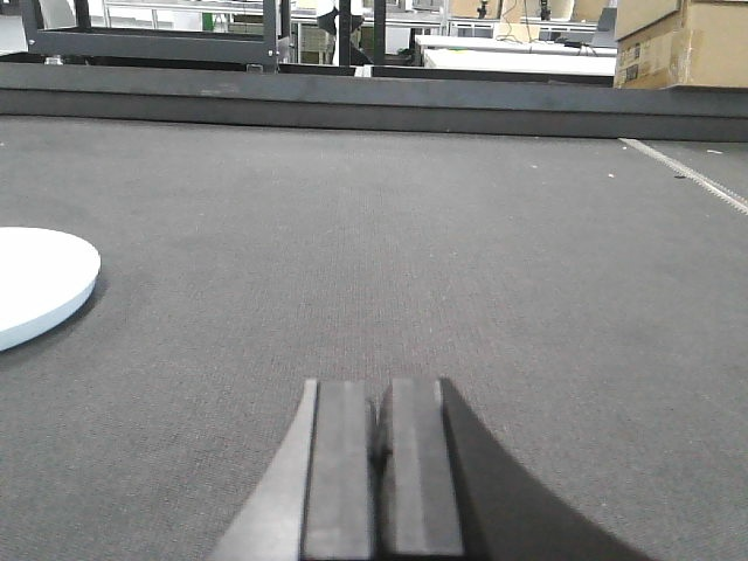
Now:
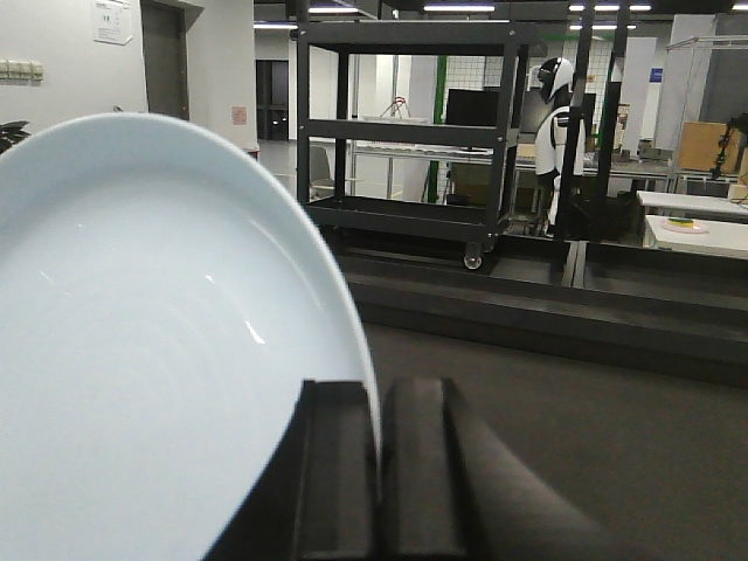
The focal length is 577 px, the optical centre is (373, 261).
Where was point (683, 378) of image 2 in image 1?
[469, 134]
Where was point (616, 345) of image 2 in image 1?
[406, 109]
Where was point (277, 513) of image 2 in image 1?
on the gripper
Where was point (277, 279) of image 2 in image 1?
out of view
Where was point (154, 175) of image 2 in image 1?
out of view
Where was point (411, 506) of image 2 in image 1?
on the gripper
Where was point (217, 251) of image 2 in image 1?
out of view
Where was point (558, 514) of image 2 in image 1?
on the gripper
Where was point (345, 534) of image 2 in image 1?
on the gripper
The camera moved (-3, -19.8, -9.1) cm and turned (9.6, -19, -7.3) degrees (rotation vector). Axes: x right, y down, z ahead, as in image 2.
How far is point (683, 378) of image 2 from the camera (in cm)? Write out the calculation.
Match in image 1: (469, 134)
Lens distortion: small
Corrected for the turn = (469, 134) rotated by (-9.6, 19, 7.3) degrees = (692, 251)
Disparity in y = 251 - 378 = -127 px
Pixels from centre = 251 - 261 = -10 px
Depth = (focal length · move down - pixels from centre · move ahead) / disparity = (577 · (-19.8) - (-10) · (-9.1)) / (-127) = (-11424.6 - 91) / (-127) = -11515.6 / (-127) = 90.7 cm
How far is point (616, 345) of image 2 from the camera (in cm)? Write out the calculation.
Match in image 1: (406, 109)
Lens distortion: small
Corrected for the turn = (406, 109) rotated by (-9.6, 19, 7.3) degrees = (620, 220)
Disparity in y = 220 - 345 = -125 px
Pixels from centre = 220 - 261 = -41 px
Depth = (focal length · move down - pixels from centre · move ahead) / disparity = (577 · (-19.8) - (-41) · (-9.1)) / (-125) = (-11424.6 - 373.1) / (-125) = -11797.7 / (-125) = 94.4 cm
